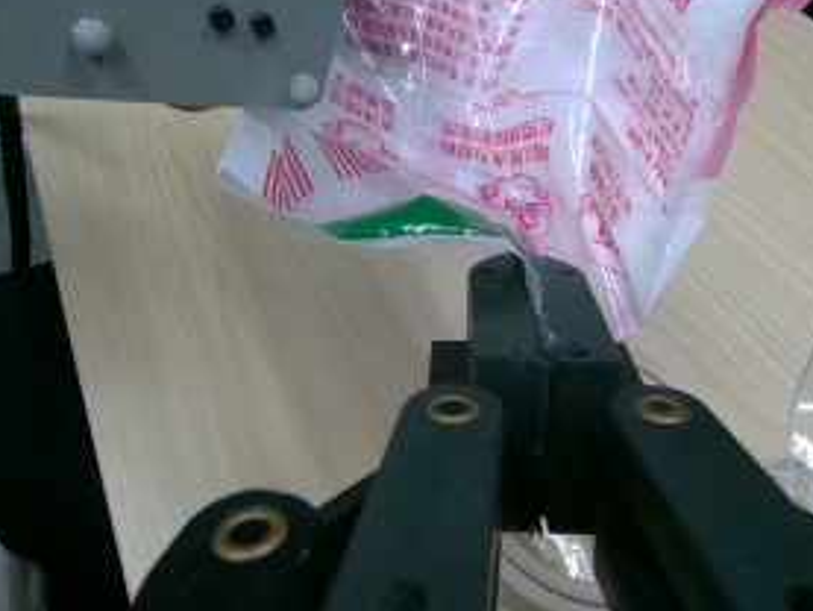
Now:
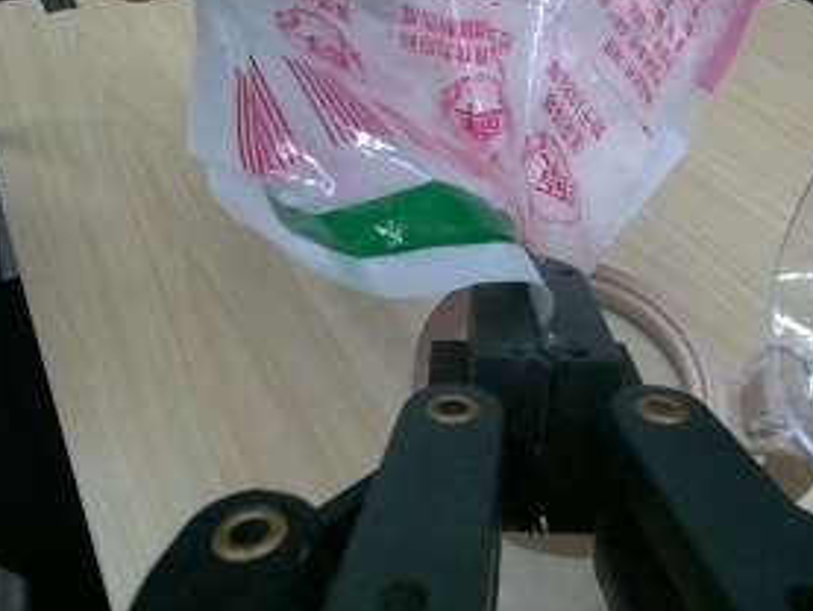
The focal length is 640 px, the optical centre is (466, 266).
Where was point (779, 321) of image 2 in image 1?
[796, 441]
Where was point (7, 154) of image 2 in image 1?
[44, 140]
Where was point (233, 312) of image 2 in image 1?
[258, 331]
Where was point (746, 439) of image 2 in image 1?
hidden
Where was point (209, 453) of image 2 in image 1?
[230, 474]
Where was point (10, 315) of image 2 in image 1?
[37, 301]
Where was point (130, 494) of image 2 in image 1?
[153, 509]
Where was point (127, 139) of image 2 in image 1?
[163, 138]
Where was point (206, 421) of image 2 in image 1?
[228, 441]
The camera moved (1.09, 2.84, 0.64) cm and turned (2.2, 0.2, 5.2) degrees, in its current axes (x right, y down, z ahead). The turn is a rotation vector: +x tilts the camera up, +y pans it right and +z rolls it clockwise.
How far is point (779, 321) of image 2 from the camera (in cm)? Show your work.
Match in image 1: (796, 441)
Lens distortion: small
With the camera's turn undone = (796, 441) rotated by (-2.2, -0.2, -5.2) degrees = (812, 436)
Shift in y = 436 - 321 = 115 px
Pixels from centre = 436 - 266 = 170 px
Depth = (focal length * move down - pixels from centre * move ahead) / shift = (640 * 2.84 - 170 * 0.64) / 115 = (1817.6 - 108.8) / 115 = 1708.8 / 115 = 14.9 cm
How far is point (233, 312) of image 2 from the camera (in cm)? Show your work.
Match in image 1: (258, 331)
Lens distortion: small
With the camera's turn undone = (258, 331) rotated by (-2.2, -0.2, -5.2) degrees = (262, 375)
Shift in y = 375 - 312 = 63 px
Pixels from centre = 375 - 266 = 109 px
Depth = (focal length * move down - pixels from centre * move ahead) / shift = (640 * 2.84 - 109 * 0.64) / 63 = (1817.6 - 69.76) / 63 = 1747.84 / 63 = 27.7 cm
